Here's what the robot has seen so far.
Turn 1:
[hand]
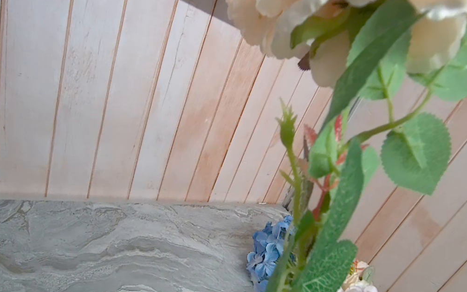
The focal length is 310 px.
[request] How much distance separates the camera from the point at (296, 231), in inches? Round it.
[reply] 5 in
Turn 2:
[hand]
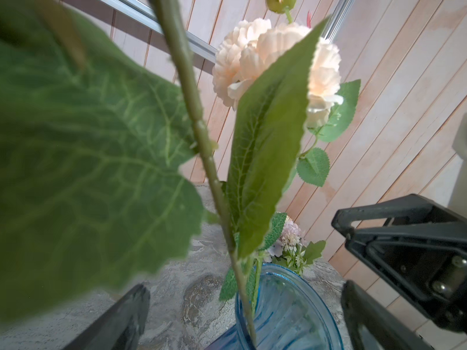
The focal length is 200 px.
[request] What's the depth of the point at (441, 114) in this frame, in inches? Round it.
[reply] 21 in
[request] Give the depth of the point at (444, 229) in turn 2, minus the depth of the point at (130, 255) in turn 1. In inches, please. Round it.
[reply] -13 in
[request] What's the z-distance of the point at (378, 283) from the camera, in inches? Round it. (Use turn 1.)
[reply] 28 in
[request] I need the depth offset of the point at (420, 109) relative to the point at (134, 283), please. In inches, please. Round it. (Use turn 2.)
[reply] 8 in
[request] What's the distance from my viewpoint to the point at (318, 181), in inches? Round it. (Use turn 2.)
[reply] 7 in
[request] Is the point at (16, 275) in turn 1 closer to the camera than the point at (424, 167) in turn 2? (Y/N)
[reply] Y
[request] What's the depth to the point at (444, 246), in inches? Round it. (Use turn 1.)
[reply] 25 in
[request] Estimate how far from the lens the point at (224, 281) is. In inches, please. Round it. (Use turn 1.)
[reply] 20 in
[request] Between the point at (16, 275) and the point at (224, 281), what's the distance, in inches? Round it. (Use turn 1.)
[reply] 12 in
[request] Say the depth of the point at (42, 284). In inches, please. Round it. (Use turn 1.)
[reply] 14 in
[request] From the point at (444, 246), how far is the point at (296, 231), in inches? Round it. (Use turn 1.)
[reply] 27 in
